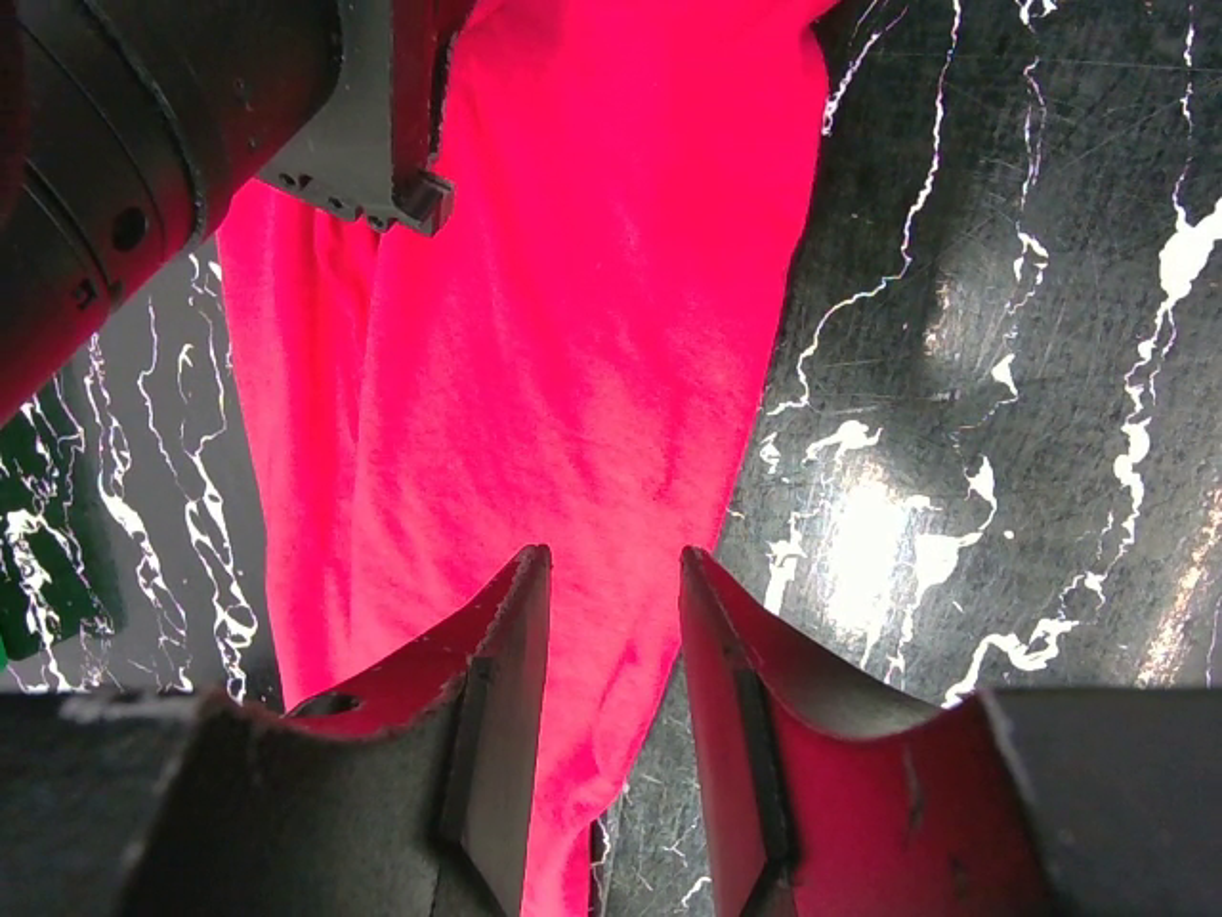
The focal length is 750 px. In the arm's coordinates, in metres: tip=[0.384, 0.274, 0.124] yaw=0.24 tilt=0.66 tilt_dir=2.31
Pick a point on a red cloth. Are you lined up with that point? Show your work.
Red cloth: pixel (537, 373)
Going straight down, the gripper lands at: (725, 435)
Error right in the image ≈ -0.065 m
Error up in the image ≈ 0.018 m
Image right, in the arm's axes = (cos(yaw), sin(yaw)) = (cos(0.24), sin(0.24)) = (0.971, 0.238)
Image up, in the arm's axes = (-sin(yaw), cos(yaw)) = (-0.238, 0.971)
Move = error right × image right + error up × image up = -0.065 × (0.971, 0.238) + 0.018 × (-0.238, 0.971) = (-0.067, 0.002) m
Target = tip + move = (0.384, 0.274) + (-0.067, 0.002) = (0.317, 0.276) m
Length of the move = √((-0.067)² + 0.002²) = 0.067 m
Lined up (within 0.02 m)? 0.067 ≥ 0.02, so no
